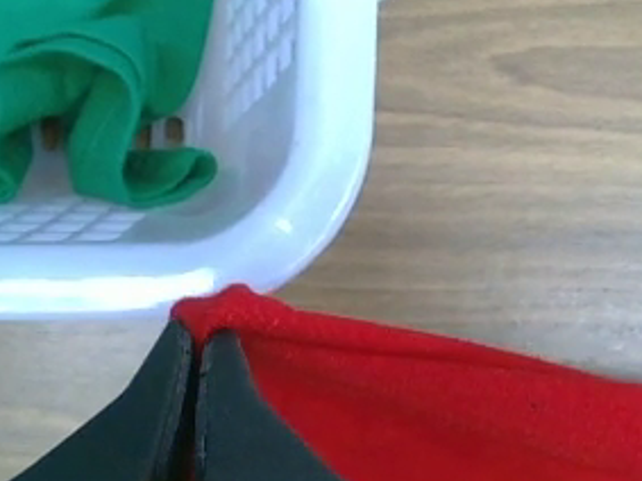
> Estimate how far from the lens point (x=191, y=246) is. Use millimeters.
The camera is 166 millimeters from point (x=191, y=246).
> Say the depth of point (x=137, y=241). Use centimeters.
Point (x=137, y=241) sits about 16.8 centimeters away.
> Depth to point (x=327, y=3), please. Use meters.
0.168 meters.
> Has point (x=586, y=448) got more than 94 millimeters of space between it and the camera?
Yep
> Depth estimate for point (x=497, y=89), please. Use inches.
The camera is 10.8 inches from point (x=497, y=89).
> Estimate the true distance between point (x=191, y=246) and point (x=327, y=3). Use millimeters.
Estimated: 53 millimeters.
